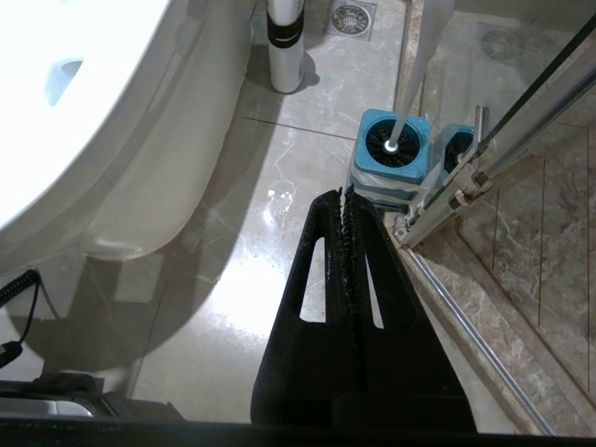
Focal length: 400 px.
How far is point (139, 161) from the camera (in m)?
0.44
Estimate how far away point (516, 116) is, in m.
0.32
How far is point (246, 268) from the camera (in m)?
0.69
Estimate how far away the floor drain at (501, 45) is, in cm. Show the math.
Actual size ≈ 7.9 cm
Endpoints: (481, 44), (518, 47)
Apparent size = √((518 − 481)² + (47 − 44)²) = 37 px
Depth = focal length × actual size ÷ apparent size = 400 × 7.9 ÷ 37 = 85.4 cm
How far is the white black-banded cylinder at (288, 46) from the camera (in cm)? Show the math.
Actual size ≈ 5.8 cm
Endpoints: (269, 46), (303, 46)
Apparent size = 303 − 269 = 34 px
Depth = focal length × actual size ÷ apparent size = 400 × 5.8 ÷ 34 = 68.2 cm
